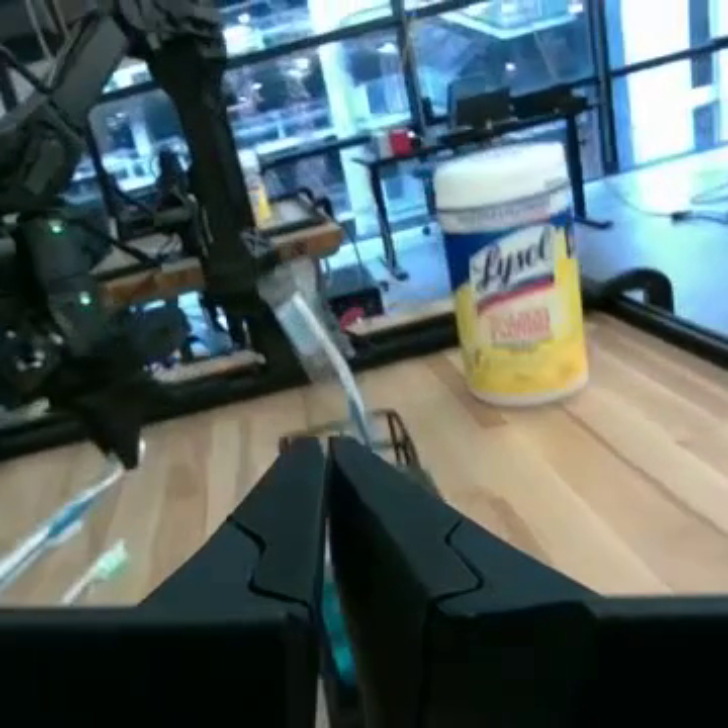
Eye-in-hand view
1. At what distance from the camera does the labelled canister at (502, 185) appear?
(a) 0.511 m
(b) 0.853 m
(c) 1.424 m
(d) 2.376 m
(a)
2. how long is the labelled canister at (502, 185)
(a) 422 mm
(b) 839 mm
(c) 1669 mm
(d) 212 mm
(d)
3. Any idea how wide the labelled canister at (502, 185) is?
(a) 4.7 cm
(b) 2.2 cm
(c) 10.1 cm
(c)
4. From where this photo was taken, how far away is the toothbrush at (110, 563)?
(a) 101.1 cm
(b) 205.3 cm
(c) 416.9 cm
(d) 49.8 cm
(d)
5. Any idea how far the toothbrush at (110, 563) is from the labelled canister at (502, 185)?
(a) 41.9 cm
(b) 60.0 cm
(a)
